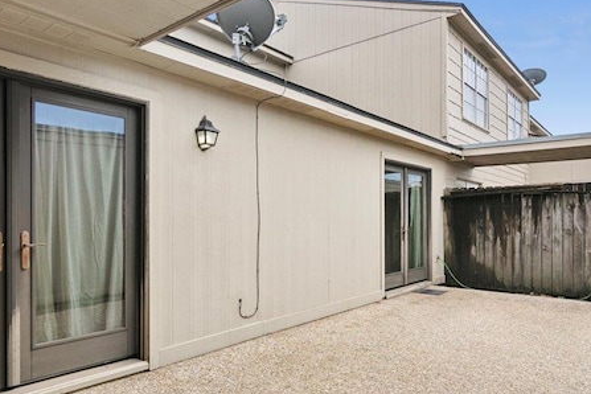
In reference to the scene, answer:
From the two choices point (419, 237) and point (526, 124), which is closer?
point (419, 237)

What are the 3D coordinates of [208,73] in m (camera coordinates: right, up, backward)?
(-0.71, 1.00, -3.55)

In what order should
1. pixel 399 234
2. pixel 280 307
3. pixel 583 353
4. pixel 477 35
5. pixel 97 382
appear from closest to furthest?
pixel 97 382, pixel 583 353, pixel 280 307, pixel 399 234, pixel 477 35

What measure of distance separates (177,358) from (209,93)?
2270 mm

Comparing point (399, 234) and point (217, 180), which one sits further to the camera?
point (399, 234)

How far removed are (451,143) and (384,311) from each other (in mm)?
3994

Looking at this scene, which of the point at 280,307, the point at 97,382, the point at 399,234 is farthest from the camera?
the point at 399,234

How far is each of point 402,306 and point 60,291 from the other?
161 inches

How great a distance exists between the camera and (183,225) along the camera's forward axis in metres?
3.52

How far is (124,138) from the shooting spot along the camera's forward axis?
3324mm

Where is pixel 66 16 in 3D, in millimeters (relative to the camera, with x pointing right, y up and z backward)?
(-1332, 1047, -2585)

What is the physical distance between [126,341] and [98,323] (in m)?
0.26

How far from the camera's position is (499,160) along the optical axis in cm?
776

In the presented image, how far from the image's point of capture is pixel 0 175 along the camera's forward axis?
8.81ft

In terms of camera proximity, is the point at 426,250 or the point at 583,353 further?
the point at 426,250

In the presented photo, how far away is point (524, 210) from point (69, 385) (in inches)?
260

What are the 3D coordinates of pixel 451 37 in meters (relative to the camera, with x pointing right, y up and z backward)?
(2.97, 3.01, -8.21)

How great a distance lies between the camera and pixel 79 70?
3000 mm

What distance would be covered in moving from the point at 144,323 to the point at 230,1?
2325 mm

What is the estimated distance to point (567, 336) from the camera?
4.08m

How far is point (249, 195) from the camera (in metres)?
4.12

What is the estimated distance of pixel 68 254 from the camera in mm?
2964

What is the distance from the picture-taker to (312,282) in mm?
4822
